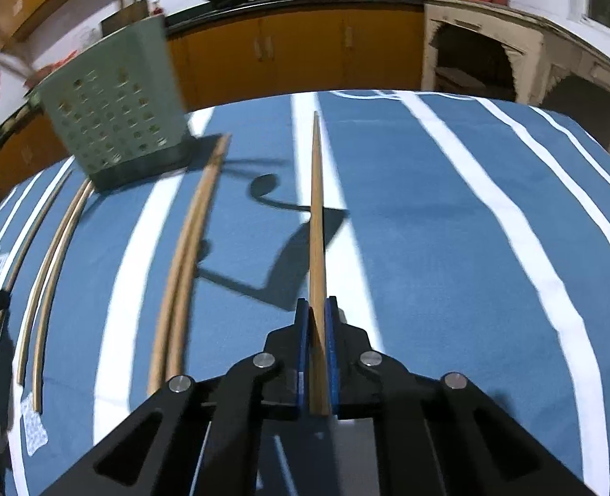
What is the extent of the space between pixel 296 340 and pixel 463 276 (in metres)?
0.100

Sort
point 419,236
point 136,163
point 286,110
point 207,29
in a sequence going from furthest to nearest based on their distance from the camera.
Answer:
1. point 207,29
2. point 286,110
3. point 136,163
4. point 419,236

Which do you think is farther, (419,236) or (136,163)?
(136,163)

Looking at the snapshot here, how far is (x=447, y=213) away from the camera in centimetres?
16.2

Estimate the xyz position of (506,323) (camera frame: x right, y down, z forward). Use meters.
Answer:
(0.104, 0.041, 0.111)

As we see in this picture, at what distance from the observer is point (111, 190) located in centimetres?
22.7

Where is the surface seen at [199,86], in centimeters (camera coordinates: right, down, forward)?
(-53.7, -79.7, 112.0)

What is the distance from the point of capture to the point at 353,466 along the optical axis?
3.31 inches

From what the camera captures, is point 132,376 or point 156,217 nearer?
point 132,376

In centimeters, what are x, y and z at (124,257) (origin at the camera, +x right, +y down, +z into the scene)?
(-13.0, 0.8, 16.6)

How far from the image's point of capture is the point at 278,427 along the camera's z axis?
0.098 meters

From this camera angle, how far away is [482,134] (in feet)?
0.746

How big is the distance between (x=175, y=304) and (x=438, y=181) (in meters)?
0.195

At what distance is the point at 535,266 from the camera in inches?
5.00

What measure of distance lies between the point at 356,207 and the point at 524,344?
132 mm

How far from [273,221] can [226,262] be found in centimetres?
4.0

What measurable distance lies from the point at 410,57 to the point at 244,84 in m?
0.838

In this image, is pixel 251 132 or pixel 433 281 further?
pixel 251 132

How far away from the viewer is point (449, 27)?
82.0 cm

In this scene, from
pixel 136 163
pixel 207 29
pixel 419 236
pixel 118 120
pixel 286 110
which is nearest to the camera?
pixel 419 236

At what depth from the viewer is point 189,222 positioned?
6.81 inches

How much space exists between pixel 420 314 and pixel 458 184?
114 mm

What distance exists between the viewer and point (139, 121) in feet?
0.605
